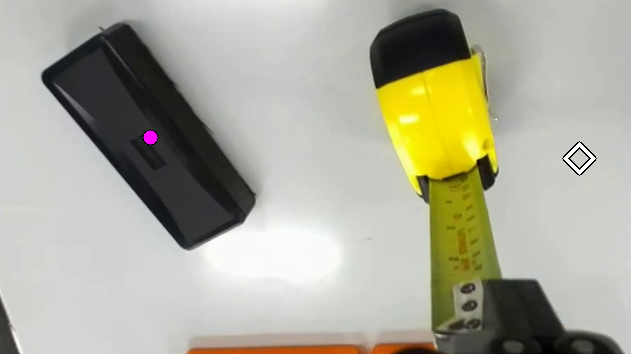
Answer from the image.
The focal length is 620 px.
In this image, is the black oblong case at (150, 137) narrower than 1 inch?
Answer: No.
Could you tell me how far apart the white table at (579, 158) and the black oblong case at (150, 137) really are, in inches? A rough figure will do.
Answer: Best guess: 9 inches.
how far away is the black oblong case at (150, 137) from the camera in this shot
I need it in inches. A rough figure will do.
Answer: 13 inches from the camera.
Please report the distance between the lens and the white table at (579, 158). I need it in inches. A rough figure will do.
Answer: 14 inches or so.
